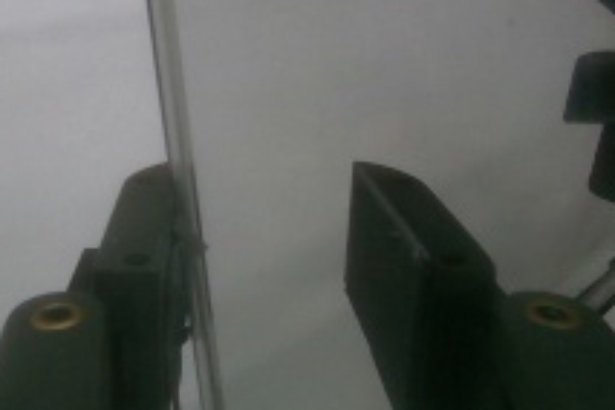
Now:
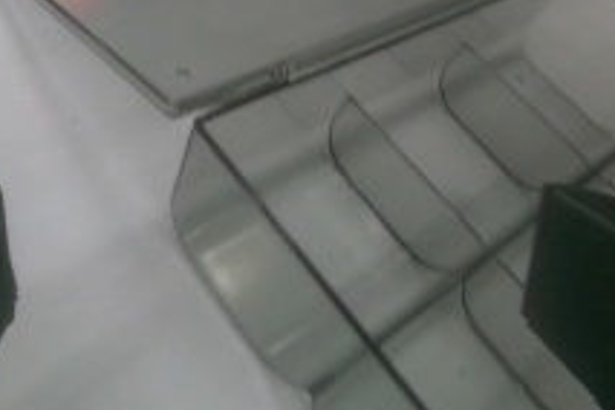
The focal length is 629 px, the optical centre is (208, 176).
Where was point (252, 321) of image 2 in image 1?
out of view
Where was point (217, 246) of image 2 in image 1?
out of view
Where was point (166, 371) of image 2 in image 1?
out of view
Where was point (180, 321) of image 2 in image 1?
out of view
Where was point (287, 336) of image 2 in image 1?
out of view
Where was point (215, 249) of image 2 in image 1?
out of view
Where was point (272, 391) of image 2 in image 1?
out of view
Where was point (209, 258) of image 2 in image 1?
out of view
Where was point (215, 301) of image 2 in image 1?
out of view
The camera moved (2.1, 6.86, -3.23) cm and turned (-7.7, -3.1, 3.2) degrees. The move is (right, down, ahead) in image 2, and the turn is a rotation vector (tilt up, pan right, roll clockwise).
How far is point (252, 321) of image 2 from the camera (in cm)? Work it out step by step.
Match in image 1: out of view, so can't triangulate
Depth ≈ 15.5 cm
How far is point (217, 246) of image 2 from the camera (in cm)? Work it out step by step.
Match in image 1: out of view, so can't triangulate
Depth ≈ 15.4 cm
